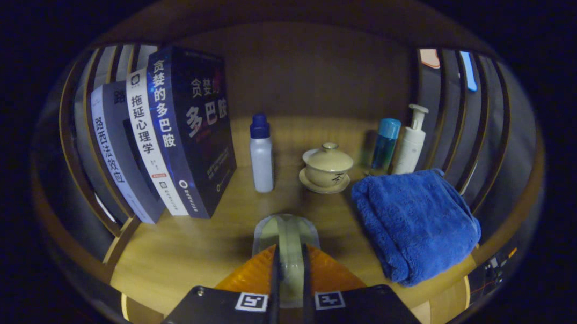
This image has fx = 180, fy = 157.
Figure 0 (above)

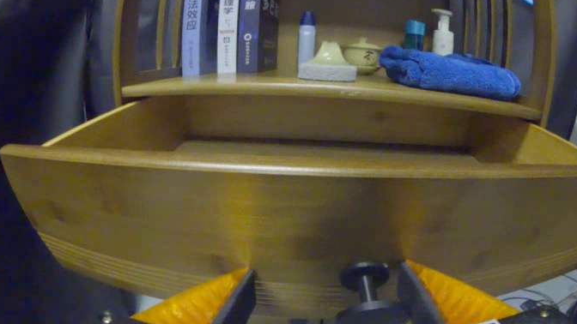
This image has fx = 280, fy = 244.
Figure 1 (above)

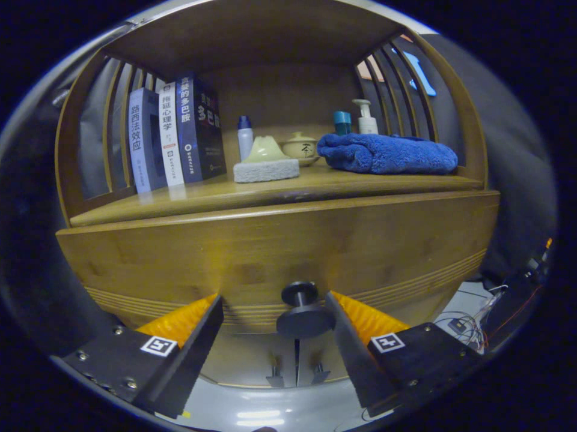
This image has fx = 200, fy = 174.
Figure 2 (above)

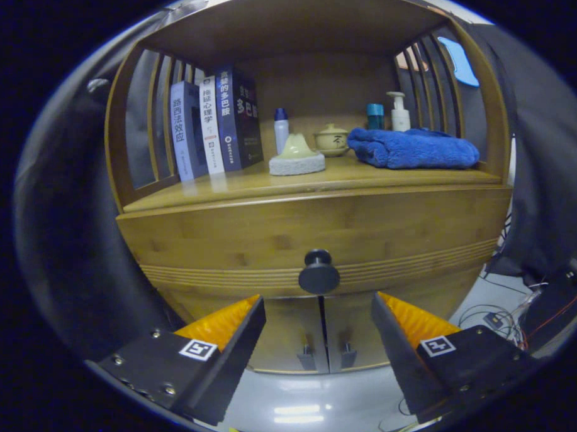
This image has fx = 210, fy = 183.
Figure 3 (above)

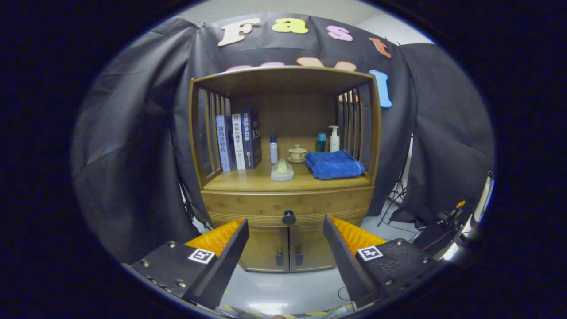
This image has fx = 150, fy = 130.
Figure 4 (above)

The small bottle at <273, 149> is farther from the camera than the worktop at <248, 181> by 17.2 cm.
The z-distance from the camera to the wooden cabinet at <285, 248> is 47.5 cm.
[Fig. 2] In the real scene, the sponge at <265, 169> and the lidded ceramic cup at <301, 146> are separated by 19.9 cm, point to point.
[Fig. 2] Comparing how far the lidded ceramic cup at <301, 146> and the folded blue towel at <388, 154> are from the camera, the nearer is the folded blue towel.
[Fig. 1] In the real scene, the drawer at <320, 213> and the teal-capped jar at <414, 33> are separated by 51.3 cm, point to point.
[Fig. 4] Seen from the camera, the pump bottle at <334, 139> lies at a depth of 62.8 cm.
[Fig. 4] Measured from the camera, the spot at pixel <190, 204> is 75.3 cm away.
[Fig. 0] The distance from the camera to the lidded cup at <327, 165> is 25.0 cm.
